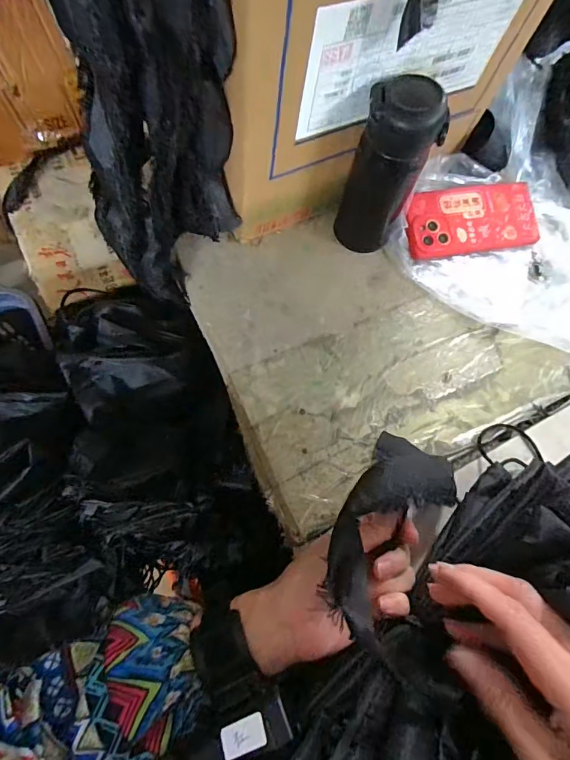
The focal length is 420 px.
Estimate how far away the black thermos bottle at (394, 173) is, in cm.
40.7
